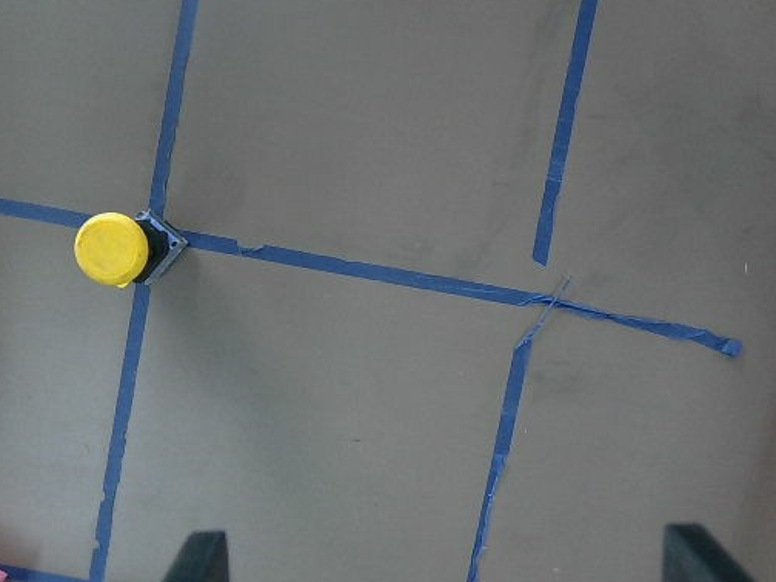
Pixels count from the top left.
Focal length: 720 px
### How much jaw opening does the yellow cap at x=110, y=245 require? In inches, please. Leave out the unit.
1.5

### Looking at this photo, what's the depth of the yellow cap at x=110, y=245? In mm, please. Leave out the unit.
374

